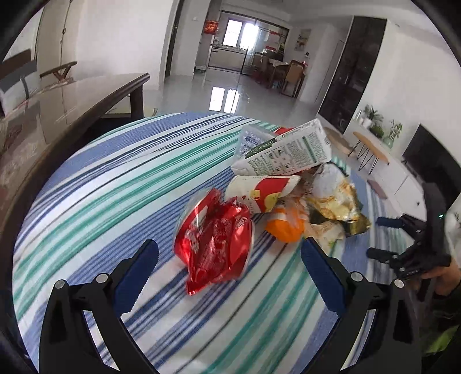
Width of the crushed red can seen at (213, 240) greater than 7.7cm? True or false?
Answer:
False
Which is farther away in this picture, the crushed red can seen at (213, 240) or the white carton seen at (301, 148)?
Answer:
The white carton
